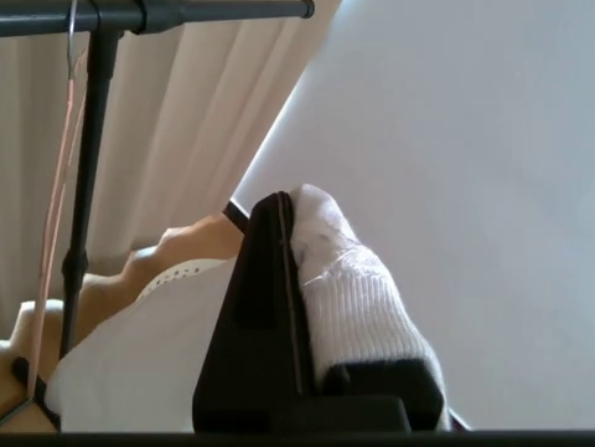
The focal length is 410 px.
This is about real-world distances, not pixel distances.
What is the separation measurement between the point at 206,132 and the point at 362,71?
0.518 metres

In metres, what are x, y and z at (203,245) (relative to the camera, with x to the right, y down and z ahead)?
(-0.408, 0.093, 1.728)

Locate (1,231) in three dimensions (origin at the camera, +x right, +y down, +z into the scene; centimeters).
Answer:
(-62.7, 1.7, 80.2)

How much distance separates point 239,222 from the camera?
183.0cm

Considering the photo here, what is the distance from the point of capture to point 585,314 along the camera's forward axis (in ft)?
3.984

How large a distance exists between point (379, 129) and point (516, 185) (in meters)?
0.422

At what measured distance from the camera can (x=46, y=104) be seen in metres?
0.712

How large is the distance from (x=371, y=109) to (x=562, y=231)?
2.088 ft

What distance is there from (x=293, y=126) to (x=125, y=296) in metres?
0.865

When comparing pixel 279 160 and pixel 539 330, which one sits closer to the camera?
pixel 539 330

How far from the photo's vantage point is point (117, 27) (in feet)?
1.083

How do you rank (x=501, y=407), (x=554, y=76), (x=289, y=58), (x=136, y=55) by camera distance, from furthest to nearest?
(x=501, y=407) > (x=289, y=58) > (x=554, y=76) > (x=136, y=55)

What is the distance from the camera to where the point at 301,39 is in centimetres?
122.6

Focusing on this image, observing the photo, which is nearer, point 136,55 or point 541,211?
point 136,55

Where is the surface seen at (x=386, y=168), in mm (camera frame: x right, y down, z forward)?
(288, -183, 1366)

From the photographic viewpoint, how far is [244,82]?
115.1cm

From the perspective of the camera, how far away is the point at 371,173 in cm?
139.8

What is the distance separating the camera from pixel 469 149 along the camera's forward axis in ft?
3.962

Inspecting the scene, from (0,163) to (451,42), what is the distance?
1117 millimetres

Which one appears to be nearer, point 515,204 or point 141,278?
point 515,204

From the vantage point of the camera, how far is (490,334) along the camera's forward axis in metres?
1.406

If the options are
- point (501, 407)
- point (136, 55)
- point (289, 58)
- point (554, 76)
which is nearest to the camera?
point (136, 55)

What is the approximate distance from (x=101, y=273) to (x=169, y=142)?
0.603m
